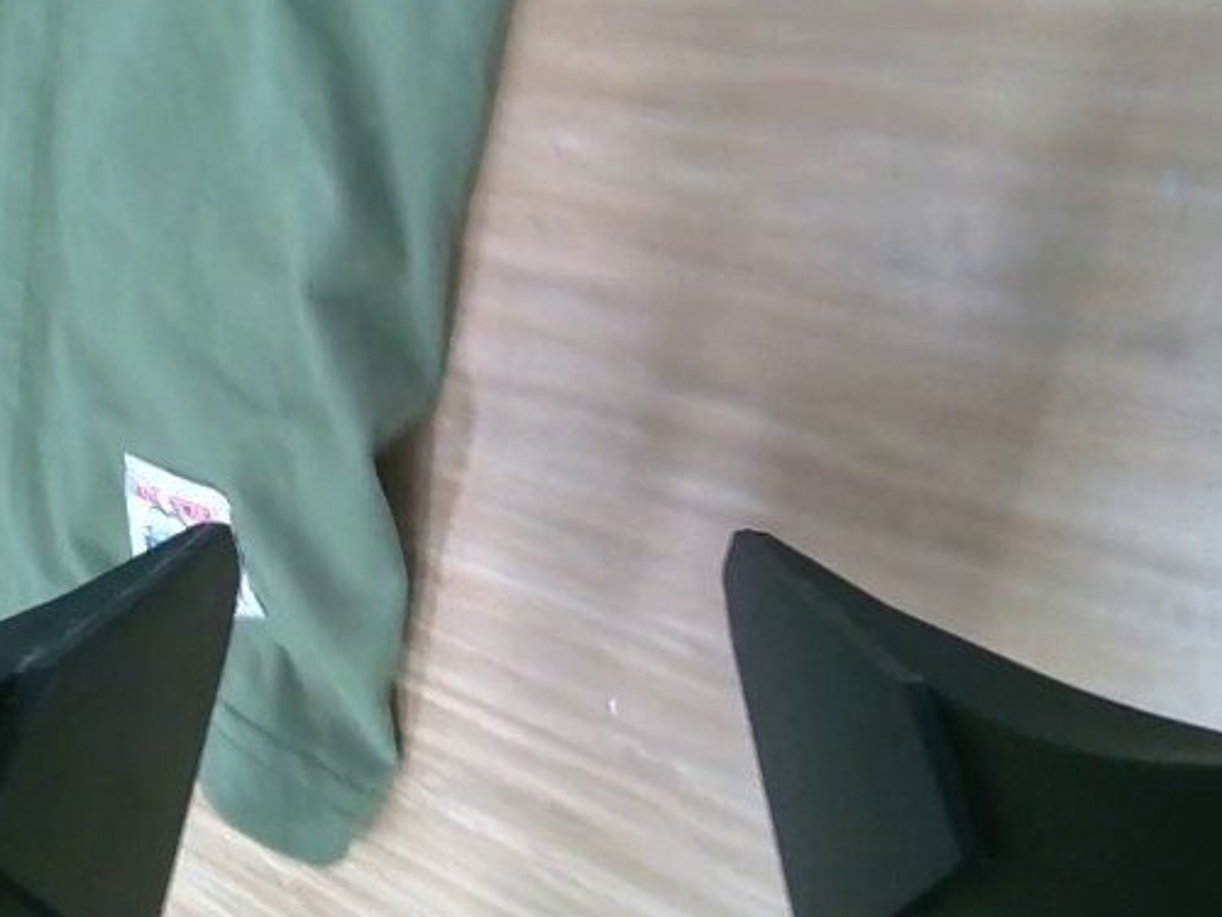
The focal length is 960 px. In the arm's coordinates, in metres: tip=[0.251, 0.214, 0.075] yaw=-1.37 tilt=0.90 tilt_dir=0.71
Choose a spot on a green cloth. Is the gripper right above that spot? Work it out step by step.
Green cloth: at (186, 81)
Where the gripper would land: (624, 496)
Offset right in the image ≈ -0.108 m
Offset up in the image ≈ 0.091 m
Image right, in the arm's axes = (cos(yaw), sin(yaw)) = (cos(-1.37), sin(-1.37)) = (0.199, -0.980)
Image up, in the arm's axes = (-sin(yaw), cos(yaw)) = (0.980, 0.199)
Move = offset right * image right + offset up * image up = -0.108 * (0.199, -0.980) + 0.091 * (0.980, 0.199) = (0.068, 0.124) m
Goal = tip + move = (0.251, 0.214) + (0.068, 0.124) = (0.319, 0.338) m
Distance to move = sqrt(0.068^2 + 0.124^2) = 0.141 m
Lined up (within 0.02 m)? 0.141 >= 0.02, so no
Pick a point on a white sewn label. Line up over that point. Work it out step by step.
White sewn label: at (164, 504)
Where the gripper would land: (624, 496)
Offset right in the image ≈ -0.112 m
Offset up in the image ≈ -0.011 m
Image right, in the arm's axes = (cos(yaw), sin(yaw)) = (cos(-1.37), sin(-1.37)) = (0.199, -0.980)
Image up, in the arm's axes = (-sin(yaw), cos(yaw)) = (0.980, 0.199)
Move = offset right * image right + offset up * image up = -0.112 * (0.199, -0.980) + (-0.011) * (0.980, 0.199) = (-0.033, 0.108) m
Goal = tip + move = (0.251, 0.214) + (-0.033, 0.108) = (0.218, 0.322) m
Distance to move = sqrt((-0.033)^2 + 0.108^2) = 0.113 m
Lined up before moving (within 0.02 m)? 0.113 >= 0.02, so no
